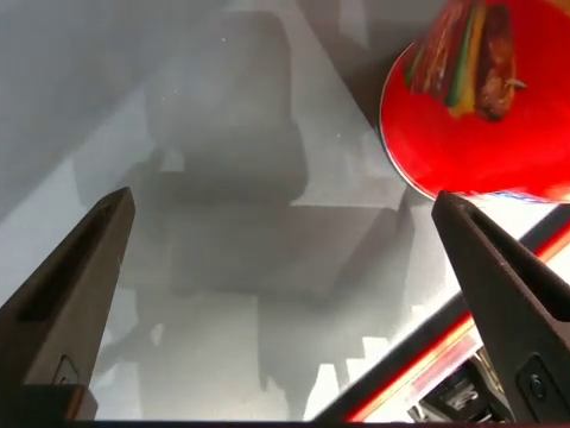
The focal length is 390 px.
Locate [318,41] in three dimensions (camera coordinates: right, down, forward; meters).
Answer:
(0.012, -0.065, 0.150)

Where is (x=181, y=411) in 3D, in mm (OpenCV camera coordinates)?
(-40, 77, 147)

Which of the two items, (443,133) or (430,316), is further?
(430,316)

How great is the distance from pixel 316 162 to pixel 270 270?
0.146ft

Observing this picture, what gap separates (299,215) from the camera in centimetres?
14.9

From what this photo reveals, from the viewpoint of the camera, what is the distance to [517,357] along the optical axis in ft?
0.296

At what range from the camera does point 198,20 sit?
0.153m

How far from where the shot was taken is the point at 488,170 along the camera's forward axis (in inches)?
3.92

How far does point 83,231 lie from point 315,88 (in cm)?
9.7

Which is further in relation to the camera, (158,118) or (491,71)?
(158,118)

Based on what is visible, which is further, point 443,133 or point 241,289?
point 241,289

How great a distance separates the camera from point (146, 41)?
153 millimetres

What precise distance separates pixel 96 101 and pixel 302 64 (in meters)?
0.083

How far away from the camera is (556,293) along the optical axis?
89 mm

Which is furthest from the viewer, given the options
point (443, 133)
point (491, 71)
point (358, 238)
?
point (358, 238)

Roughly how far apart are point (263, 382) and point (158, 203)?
79mm

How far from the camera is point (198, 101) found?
0.498ft

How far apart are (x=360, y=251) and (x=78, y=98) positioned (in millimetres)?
127

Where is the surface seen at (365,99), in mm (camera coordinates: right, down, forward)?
(29, -42, 149)

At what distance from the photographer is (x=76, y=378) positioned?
0.082 metres

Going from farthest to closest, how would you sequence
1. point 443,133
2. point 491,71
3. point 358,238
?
1. point 358,238
2. point 443,133
3. point 491,71

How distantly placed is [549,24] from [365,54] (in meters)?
0.085

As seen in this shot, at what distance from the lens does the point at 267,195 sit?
0.491ft
